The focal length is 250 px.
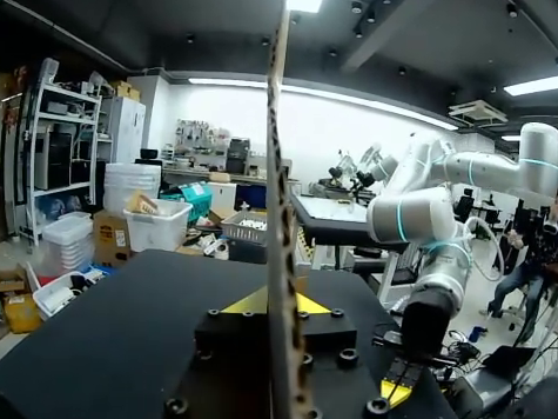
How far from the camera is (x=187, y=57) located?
3967 millimetres

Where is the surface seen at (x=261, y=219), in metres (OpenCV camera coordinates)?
(-0.106, 0.060, 1.485)

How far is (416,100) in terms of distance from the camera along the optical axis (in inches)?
171.95

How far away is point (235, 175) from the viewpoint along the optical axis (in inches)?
171.99

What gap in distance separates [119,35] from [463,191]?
8031 millimetres

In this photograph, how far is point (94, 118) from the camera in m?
2.630

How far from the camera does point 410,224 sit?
43.0 cm

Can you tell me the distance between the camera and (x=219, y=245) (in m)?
1.324

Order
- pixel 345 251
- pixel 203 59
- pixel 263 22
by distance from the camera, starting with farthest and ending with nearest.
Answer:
pixel 203 59
pixel 263 22
pixel 345 251

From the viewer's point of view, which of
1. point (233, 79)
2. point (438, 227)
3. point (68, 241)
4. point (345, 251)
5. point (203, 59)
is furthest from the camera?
point (233, 79)

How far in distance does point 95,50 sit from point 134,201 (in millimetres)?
3722

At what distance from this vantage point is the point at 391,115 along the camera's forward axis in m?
5.037

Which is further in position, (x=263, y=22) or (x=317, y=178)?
(x=317, y=178)

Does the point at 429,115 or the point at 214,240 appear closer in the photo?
the point at 214,240

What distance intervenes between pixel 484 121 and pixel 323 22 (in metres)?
4.510

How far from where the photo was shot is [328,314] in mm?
81

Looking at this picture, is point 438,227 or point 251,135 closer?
point 438,227

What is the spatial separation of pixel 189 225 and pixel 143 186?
1.626 feet

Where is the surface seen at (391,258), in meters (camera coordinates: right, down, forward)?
(0.706, 0.311, 1.425)

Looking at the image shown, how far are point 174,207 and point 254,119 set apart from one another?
12.863 feet

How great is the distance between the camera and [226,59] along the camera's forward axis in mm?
4041

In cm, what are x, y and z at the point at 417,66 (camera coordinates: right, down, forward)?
(269.8, -272.9, 366.5)

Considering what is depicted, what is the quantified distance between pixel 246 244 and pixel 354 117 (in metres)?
4.640
